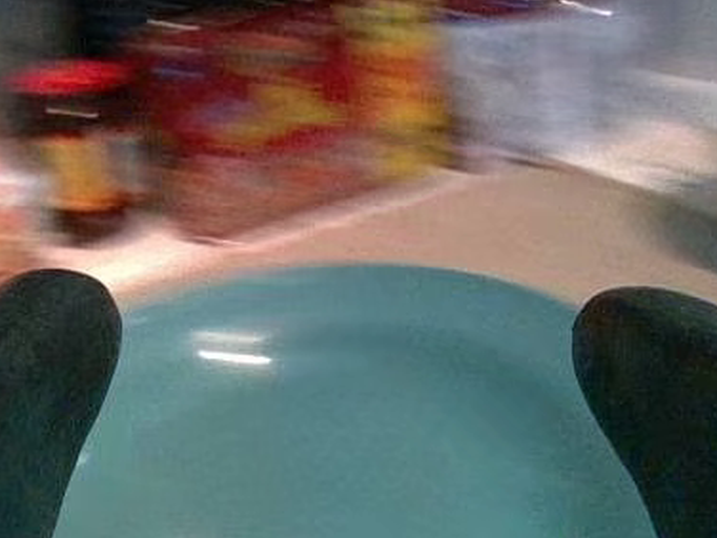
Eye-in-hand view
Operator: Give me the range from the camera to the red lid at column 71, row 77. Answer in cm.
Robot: It's 40.9 centimetres away.
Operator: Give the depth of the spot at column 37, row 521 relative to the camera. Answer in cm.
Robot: About 7.7 centimetres from the camera.
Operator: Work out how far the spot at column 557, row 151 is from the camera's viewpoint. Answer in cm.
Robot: Roughly 49.1 centimetres from the viewpoint.
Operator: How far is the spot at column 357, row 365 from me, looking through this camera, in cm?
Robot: It's about 27.3 centimetres away.
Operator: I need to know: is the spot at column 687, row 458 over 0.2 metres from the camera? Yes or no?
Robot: No.
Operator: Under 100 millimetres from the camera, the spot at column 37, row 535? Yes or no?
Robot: Yes.
